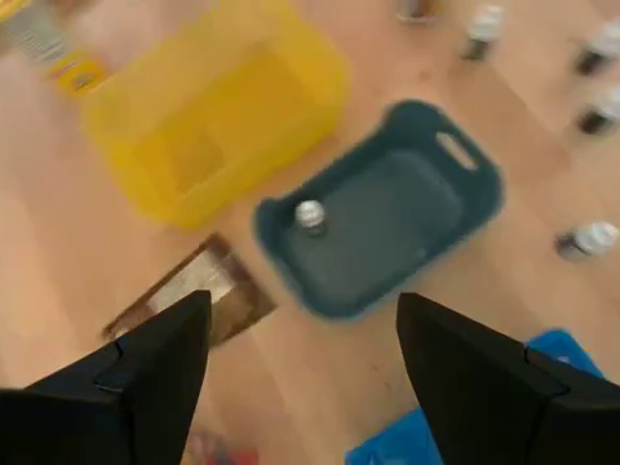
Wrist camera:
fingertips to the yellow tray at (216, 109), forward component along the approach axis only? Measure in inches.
Roughly 12.0 in
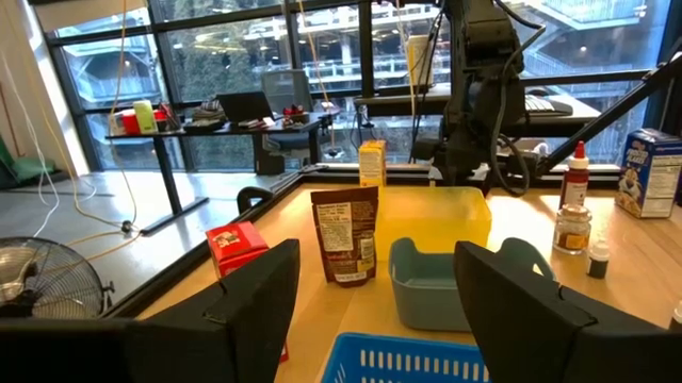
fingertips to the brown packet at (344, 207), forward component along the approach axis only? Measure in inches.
Roughly 10.9 in
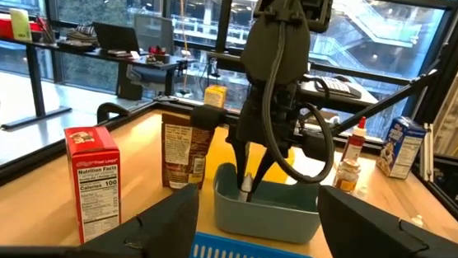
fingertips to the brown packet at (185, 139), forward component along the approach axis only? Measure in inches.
Roughly 10.9 in
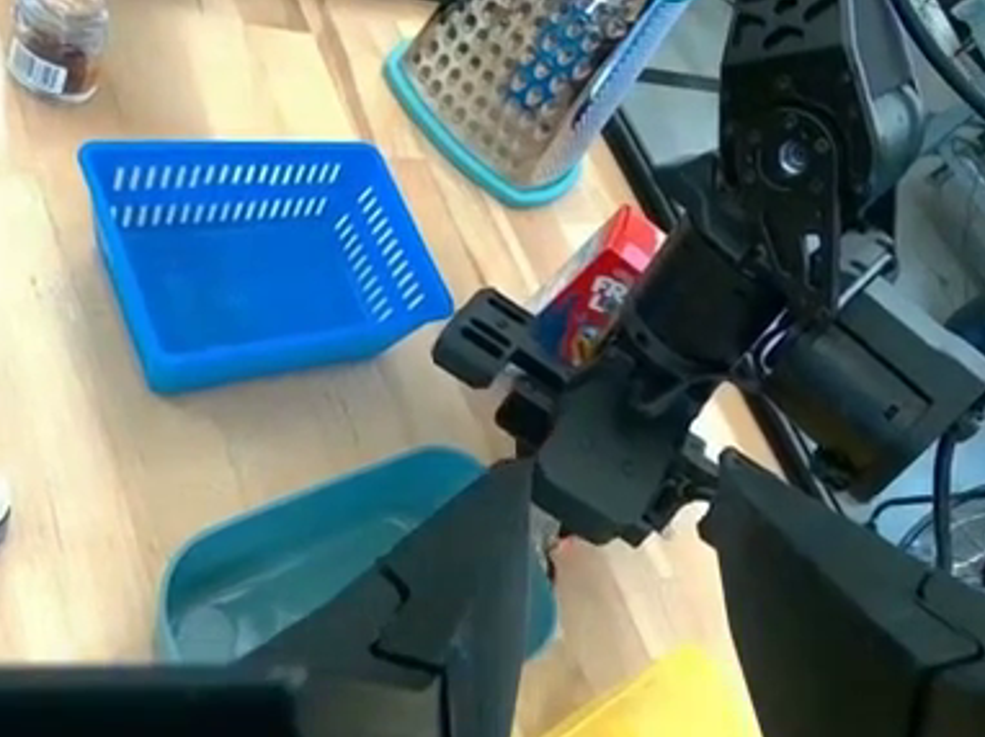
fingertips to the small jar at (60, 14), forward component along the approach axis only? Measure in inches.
Roughly 13.0 in
